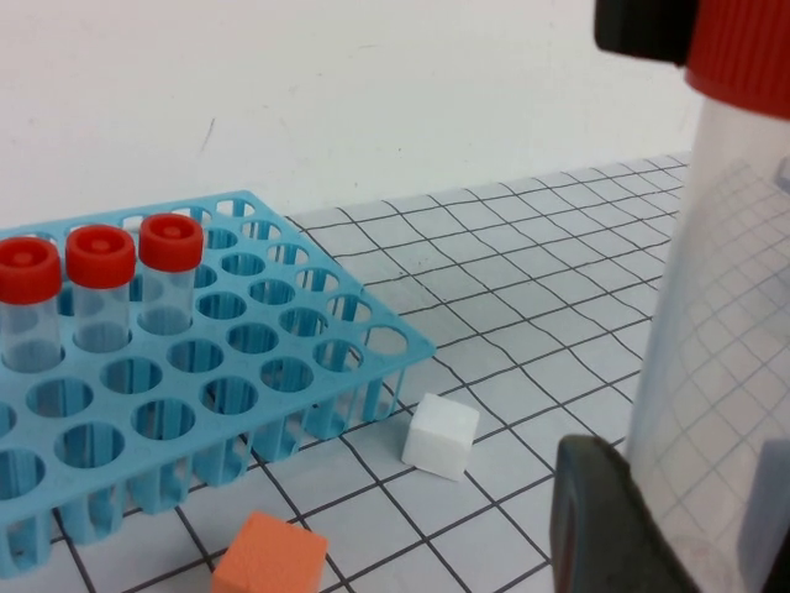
After a quarter turn clockwise, is the white cube at <442, 426> below or above the test tube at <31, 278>? Below
To set a block down between the white cube at <442, 426> and the test tube in the image, which side of the test tube should it go on, right or left? Right
Suppose you tipped the photo onto its side so its top edge faced right. Which of the white cube at <442, 426> or the test tube would sit nearer the right edge? The test tube
If pixels are streamed from the bottom row upward, does the test tube arrive after the orange block at <275, 556>? Yes
If the photo were rotated a quarter turn clockwise, would the orange block at <275, 556> end up nearer the top or bottom? Top
